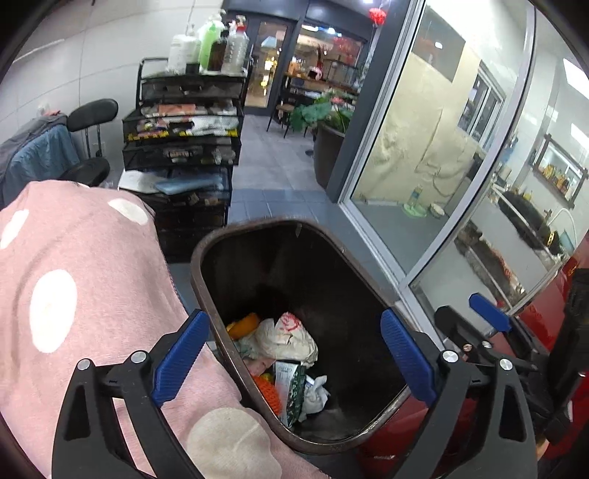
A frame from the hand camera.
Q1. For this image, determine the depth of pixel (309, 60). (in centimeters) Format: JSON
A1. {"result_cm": 305.4}

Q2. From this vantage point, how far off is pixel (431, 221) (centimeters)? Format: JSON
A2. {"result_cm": 184.9}

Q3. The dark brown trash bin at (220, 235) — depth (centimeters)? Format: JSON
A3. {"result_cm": 28.6}

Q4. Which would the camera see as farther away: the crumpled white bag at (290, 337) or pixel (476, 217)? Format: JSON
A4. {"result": "pixel (476, 217)"}

